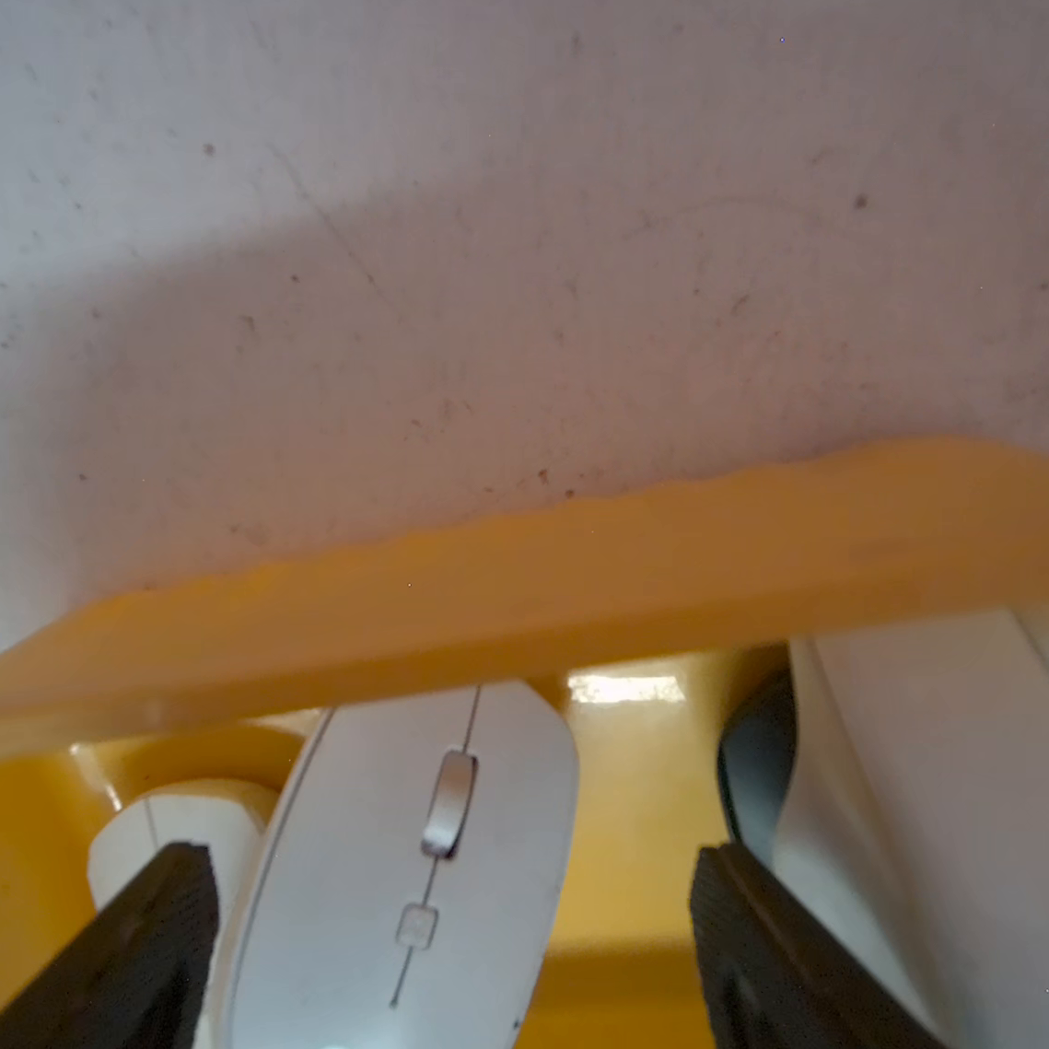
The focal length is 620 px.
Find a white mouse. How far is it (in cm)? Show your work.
Position in the image: (400, 903)
Edges: (262, 855), (551, 925)
Span in the image = √((551 - 262)² + (925 - 855)²) = 297 px
Actual span ≈ 5.3 cm
Distance from the camera = focal length · actual span / span in the image = 620 · 5.3 / 297 = 11.1 cm
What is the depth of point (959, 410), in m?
0.112
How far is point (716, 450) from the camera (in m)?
0.119
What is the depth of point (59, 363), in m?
0.124
